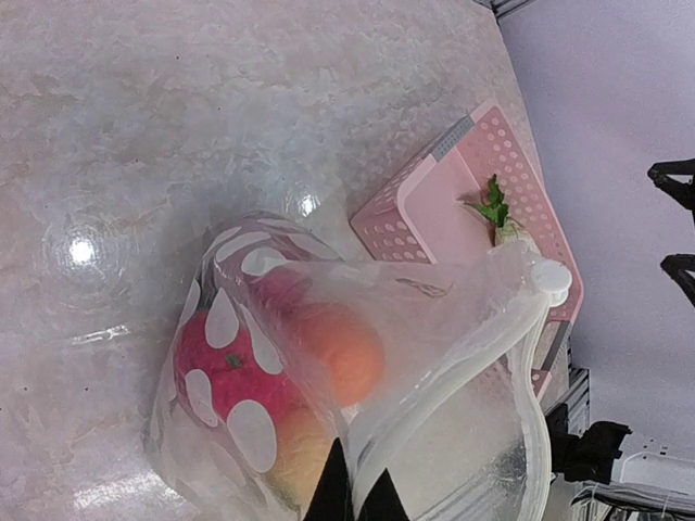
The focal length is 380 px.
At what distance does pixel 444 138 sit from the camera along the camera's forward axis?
314mm

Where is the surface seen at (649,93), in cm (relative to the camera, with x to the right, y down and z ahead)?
(48.3, -26.9, 44.1)

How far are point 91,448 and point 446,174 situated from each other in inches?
17.50

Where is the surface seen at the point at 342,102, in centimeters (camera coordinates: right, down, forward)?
(-0.6, -16.0, 36.4)

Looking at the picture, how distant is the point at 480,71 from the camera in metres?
0.508

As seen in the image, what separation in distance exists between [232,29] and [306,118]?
0.115 metres

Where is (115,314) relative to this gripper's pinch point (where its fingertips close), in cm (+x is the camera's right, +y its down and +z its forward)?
(-16.9, -1.3, 14.7)

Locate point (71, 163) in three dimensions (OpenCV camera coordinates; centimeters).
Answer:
(-20.6, -7.3, 22.7)

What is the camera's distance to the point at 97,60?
0.774 feet

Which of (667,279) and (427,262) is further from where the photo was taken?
(667,279)

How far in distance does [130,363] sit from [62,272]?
0.083 m

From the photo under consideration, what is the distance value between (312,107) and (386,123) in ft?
0.292

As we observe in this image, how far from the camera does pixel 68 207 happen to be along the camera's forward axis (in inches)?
8.90

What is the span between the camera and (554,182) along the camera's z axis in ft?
2.067

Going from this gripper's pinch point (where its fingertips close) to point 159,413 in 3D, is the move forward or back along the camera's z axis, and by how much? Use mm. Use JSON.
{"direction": "forward", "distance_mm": 147}

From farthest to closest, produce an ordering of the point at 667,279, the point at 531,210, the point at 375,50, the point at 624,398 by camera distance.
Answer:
1. the point at 624,398
2. the point at 667,279
3. the point at 531,210
4. the point at 375,50

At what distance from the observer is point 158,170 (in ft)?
0.870

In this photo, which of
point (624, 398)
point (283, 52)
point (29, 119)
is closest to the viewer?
point (29, 119)

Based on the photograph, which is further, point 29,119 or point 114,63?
point 114,63

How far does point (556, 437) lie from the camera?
0.485 m

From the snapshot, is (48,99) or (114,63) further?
(114,63)

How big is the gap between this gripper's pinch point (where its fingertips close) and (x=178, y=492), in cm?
24.0

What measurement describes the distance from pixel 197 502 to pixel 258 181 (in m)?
0.270

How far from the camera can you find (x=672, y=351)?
1.592ft

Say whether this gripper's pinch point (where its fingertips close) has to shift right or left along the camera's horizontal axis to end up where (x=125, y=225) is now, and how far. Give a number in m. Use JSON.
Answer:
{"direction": "left", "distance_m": 0.166}

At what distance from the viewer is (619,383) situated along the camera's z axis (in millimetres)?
580

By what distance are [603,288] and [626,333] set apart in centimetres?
9.6
